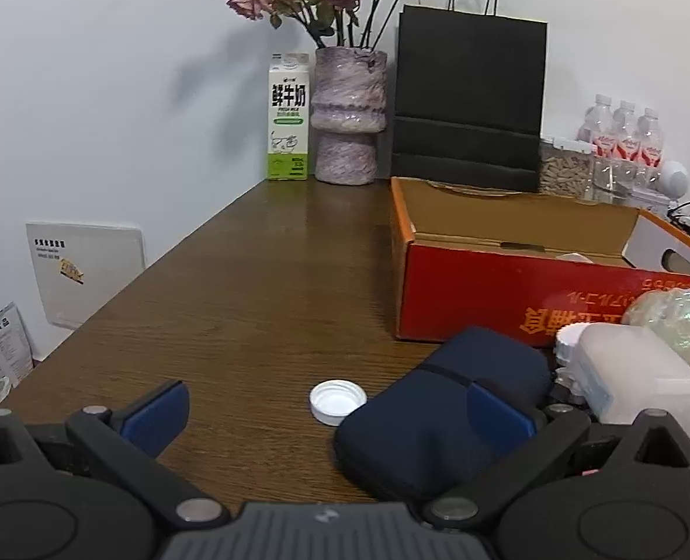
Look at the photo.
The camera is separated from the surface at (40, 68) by 837 mm.
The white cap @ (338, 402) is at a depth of 235 mm.
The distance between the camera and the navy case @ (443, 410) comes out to 204 mm.
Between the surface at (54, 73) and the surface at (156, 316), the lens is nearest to the surface at (156, 316).
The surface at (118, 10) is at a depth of 767 mm.
